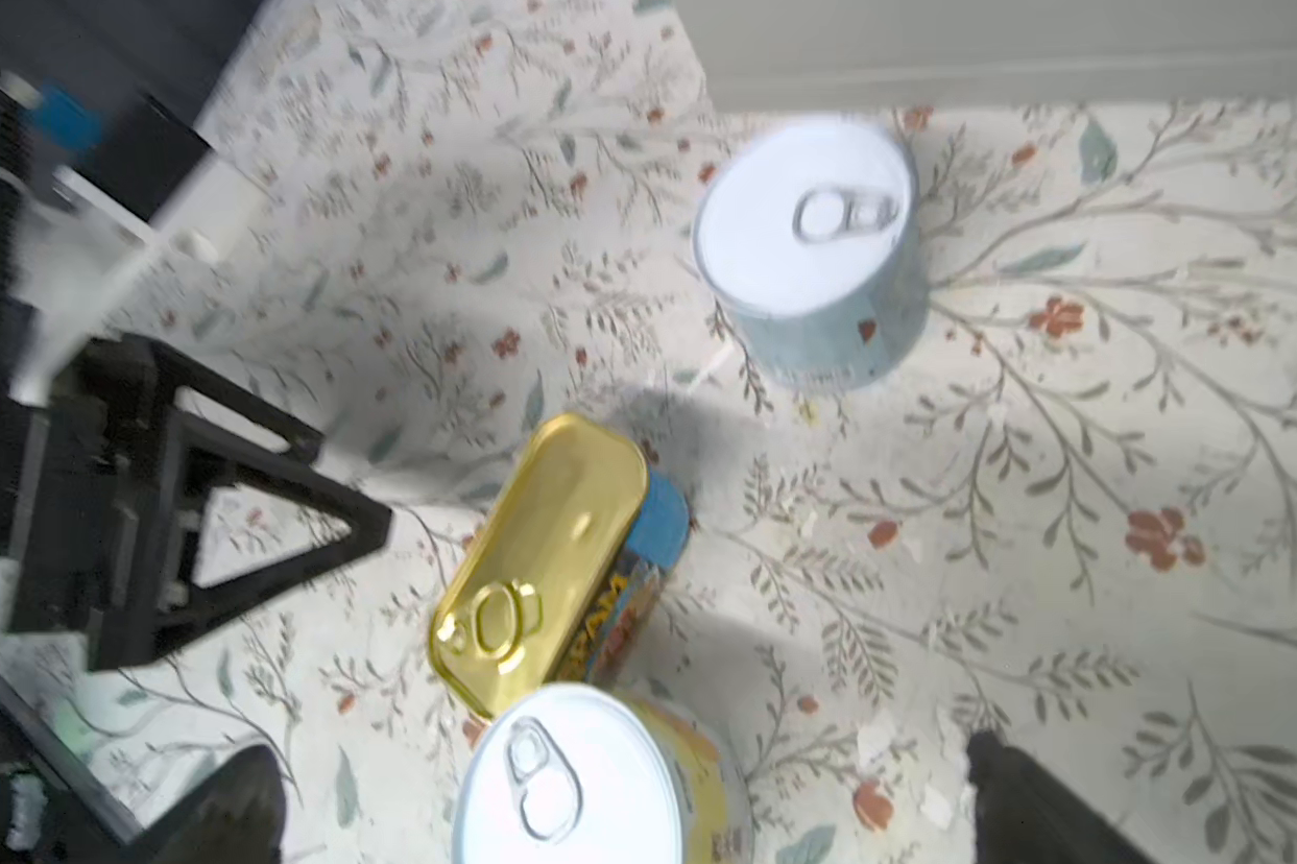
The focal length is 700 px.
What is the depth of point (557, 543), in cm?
24.8
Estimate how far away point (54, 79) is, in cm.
59.5
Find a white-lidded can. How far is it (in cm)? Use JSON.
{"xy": [602, 834], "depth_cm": 19.3}
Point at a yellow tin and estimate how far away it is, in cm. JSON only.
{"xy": [554, 591], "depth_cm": 24.1}
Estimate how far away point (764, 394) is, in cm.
28.7
